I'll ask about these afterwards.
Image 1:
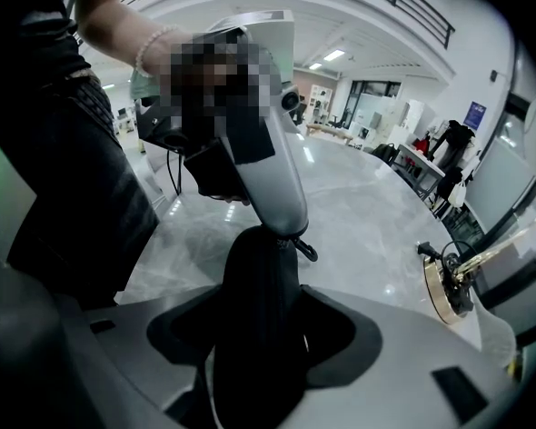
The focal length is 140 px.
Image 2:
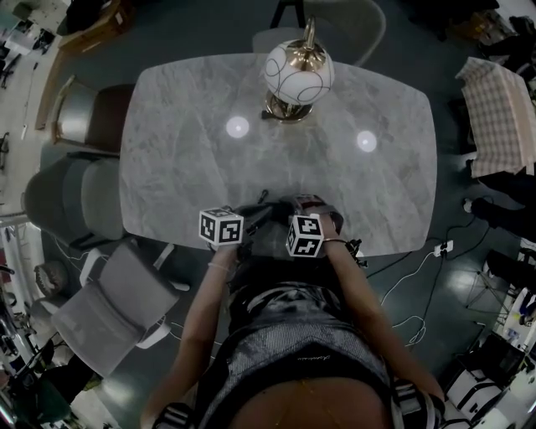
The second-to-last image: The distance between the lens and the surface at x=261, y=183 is 6.2 centimetres.
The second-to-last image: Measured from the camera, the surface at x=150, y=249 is 13.3 centimetres away.
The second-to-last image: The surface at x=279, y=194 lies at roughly 6.3 centimetres from the camera.
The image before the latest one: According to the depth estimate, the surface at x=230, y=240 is 15.8 centimetres from the camera.
